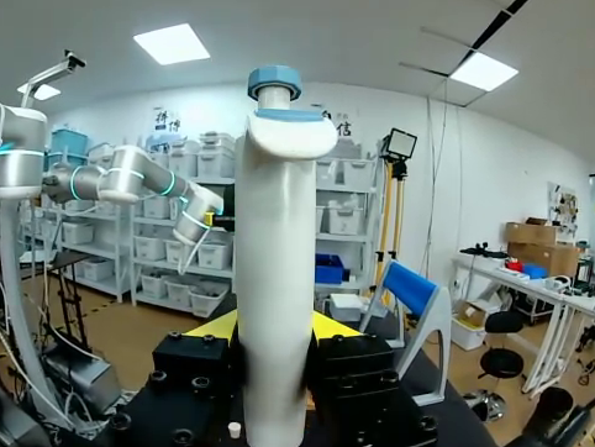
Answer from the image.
Q: distance between point column 374, row 38 and point column 225, row 94 in feet? Format: JSON
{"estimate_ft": 6}
Estimate how far from the lens point column 67, row 273 is. I need it in feet. Format: JSON
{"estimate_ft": 8}
Is point column 374, row 38 farther from the camera than point column 115, row 300, or is it the other way around? Format: JSON
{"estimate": "point column 115, row 300"}
How far away does point column 215, row 180 sit from the point where this was shot in feet? Format: JSON
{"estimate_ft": 7}
Tell me the distance between the camera and point column 108, row 154. I need it in feet. Format: JSON
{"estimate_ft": 7}
How far off is point column 225, row 94 from whoever took this picture in feet? Format: JSON
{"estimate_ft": 9}
